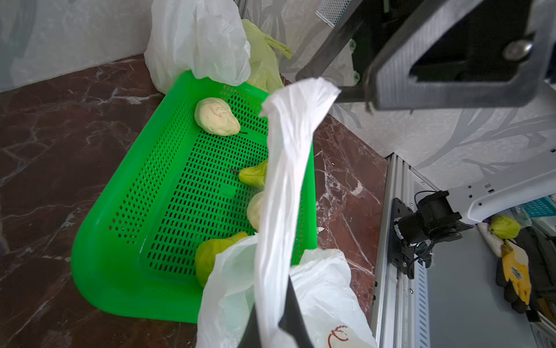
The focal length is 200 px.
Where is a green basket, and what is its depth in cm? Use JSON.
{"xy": [174, 198], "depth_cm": 32.3}
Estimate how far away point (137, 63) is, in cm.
43.8
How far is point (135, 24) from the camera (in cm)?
43.7
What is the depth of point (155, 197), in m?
0.30
